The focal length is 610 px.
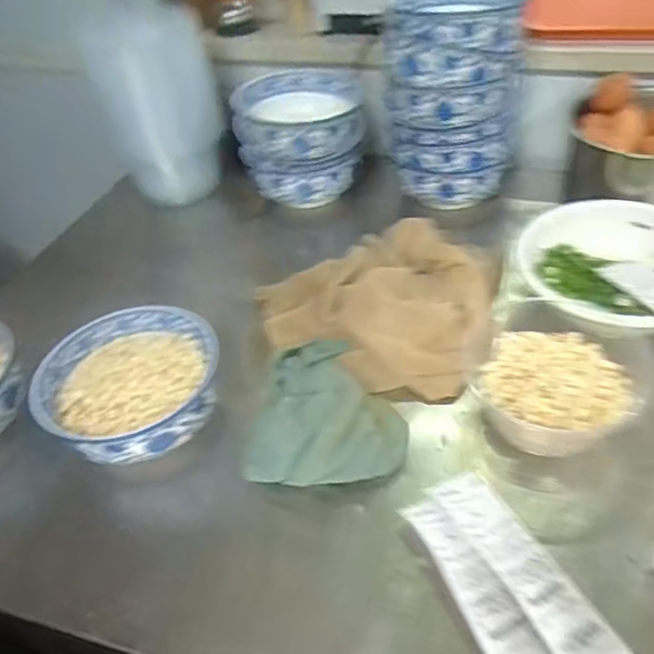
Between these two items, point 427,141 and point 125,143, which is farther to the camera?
point 125,143

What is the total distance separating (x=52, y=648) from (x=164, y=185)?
72.7 centimetres

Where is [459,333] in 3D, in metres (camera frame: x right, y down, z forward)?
(0.139, 0.007, 0.628)

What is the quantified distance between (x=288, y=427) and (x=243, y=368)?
0.496ft

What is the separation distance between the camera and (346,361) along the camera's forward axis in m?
0.63

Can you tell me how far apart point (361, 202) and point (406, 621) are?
0.65 m

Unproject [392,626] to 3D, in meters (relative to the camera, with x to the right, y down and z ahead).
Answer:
(0.050, 0.230, 0.451)

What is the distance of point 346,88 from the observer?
0.88 metres

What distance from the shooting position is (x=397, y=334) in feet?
2.07

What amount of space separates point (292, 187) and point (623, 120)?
1.435 ft

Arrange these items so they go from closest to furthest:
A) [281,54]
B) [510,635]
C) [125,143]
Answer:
[510,635], [125,143], [281,54]

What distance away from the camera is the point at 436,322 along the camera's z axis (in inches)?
24.84

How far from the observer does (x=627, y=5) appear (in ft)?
3.05

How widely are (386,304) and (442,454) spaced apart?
0.17 meters

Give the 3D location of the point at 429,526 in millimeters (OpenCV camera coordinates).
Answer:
(87, 168, 499)

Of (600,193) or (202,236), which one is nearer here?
(600,193)

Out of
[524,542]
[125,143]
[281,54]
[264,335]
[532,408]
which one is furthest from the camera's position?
[281,54]

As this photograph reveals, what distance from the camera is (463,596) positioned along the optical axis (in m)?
0.45

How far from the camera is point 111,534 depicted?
0.57m

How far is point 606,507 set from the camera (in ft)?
1.66

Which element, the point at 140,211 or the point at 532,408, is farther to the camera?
the point at 140,211

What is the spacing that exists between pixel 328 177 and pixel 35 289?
45.0cm

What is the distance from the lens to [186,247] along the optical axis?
1.09 metres
